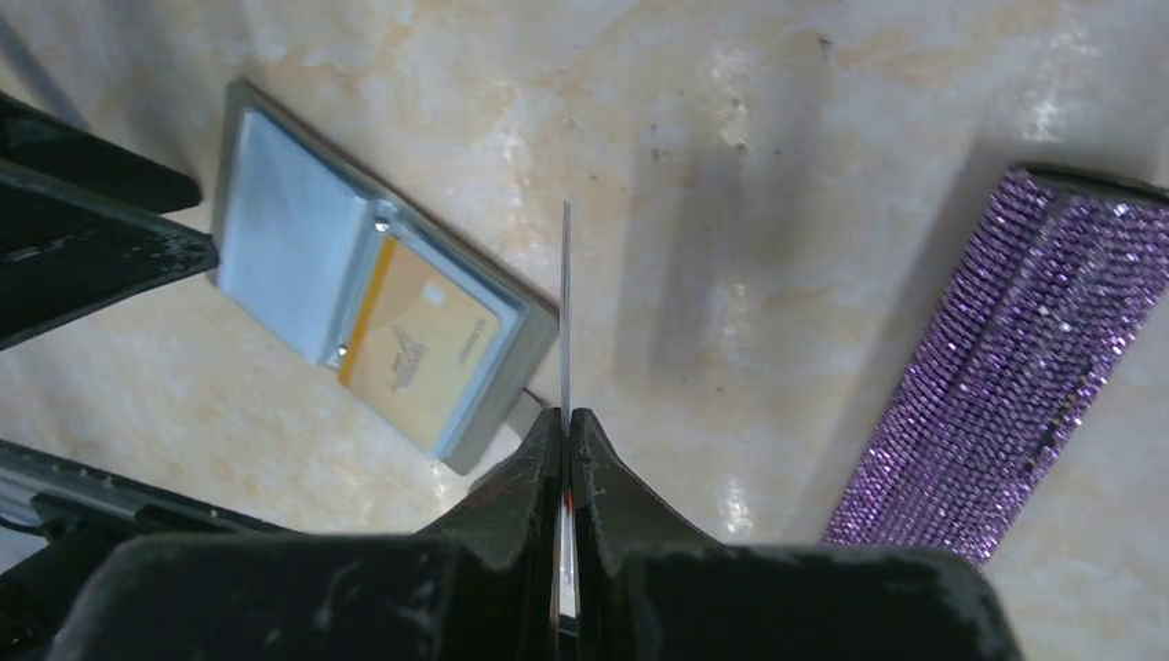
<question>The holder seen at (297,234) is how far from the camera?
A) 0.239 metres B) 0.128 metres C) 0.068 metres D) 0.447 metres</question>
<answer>A</answer>
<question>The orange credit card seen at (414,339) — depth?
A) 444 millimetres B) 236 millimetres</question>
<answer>B</answer>
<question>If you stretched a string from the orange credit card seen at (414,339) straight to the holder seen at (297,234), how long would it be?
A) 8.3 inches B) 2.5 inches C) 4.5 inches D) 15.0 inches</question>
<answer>B</answer>
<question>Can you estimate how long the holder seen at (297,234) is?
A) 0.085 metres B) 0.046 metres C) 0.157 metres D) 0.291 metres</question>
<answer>C</answer>
